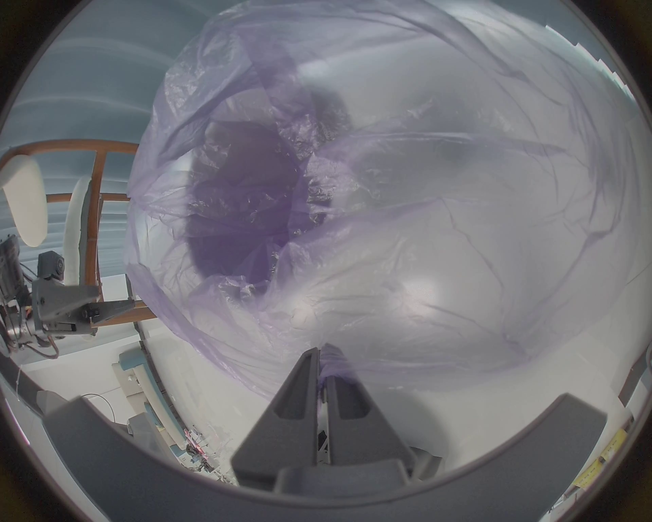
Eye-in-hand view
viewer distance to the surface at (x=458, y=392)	25.2 cm
